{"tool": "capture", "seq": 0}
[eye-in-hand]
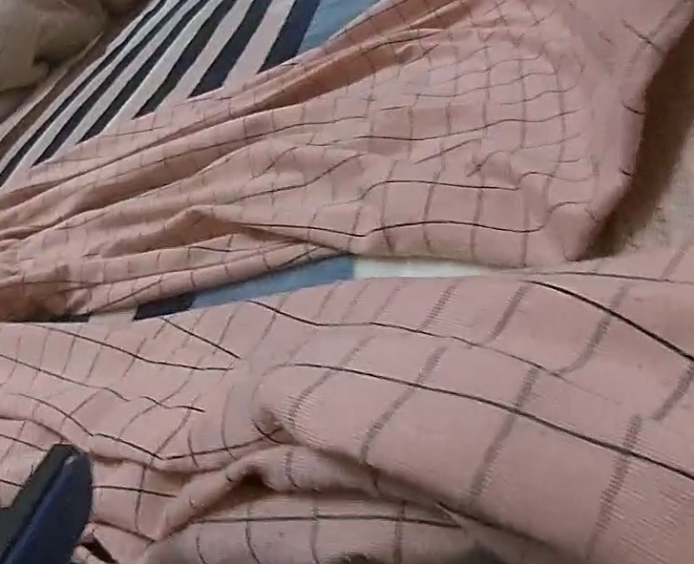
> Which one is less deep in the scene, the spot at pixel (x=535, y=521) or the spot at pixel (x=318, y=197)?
the spot at pixel (x=535, y=521)
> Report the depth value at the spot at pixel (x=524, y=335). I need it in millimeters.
90 millimeters
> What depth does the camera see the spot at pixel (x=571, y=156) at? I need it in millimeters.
165 millimeters
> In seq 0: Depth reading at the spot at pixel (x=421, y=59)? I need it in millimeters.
270 millimeters
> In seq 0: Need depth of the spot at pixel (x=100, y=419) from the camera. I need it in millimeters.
150 millimeters
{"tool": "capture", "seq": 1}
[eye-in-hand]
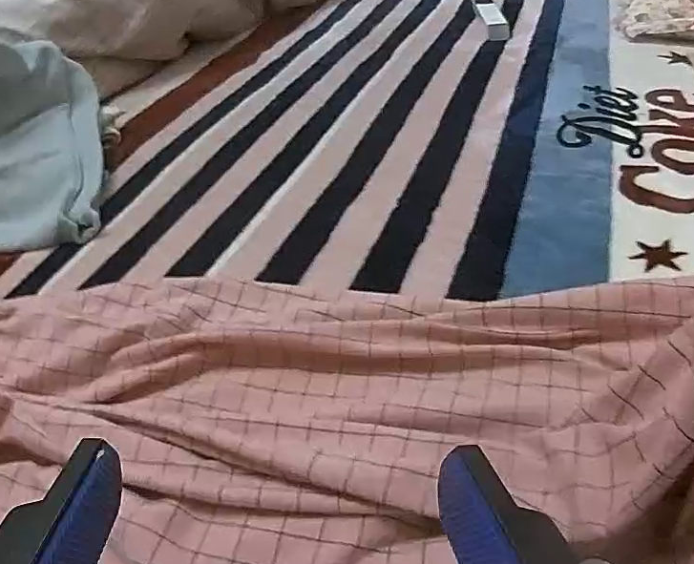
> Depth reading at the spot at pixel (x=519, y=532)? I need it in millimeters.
85 millimeters
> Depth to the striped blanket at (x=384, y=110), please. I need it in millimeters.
579 millimeters
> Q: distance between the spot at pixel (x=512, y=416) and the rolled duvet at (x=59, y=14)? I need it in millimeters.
737 millimeters
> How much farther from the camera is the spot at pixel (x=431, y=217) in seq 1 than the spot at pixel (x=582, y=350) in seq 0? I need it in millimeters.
342 millimeters
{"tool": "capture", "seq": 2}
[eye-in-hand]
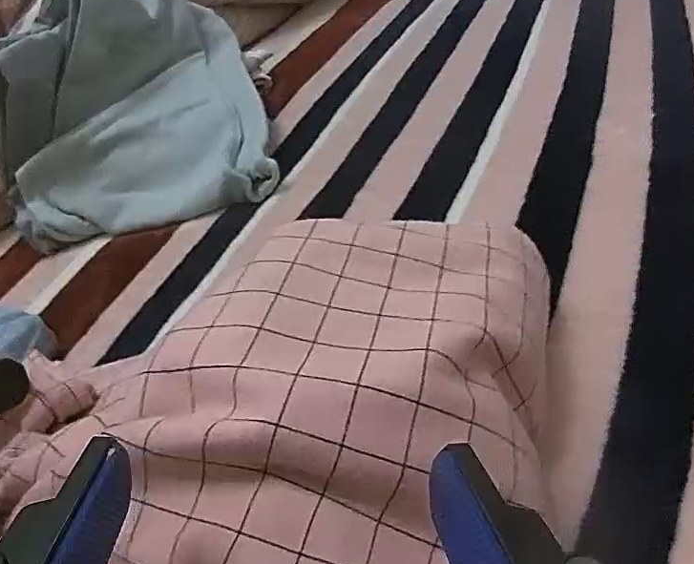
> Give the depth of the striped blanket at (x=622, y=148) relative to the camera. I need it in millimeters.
302 millimeters
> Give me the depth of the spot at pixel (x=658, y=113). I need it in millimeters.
313 millimeters
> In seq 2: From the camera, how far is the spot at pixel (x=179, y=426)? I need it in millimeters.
138 millimeters
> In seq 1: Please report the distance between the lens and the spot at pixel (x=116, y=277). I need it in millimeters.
423 millimeters
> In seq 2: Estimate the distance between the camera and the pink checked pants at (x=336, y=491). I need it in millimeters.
132 millimeters
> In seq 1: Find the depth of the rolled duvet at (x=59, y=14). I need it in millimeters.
660 millimeters
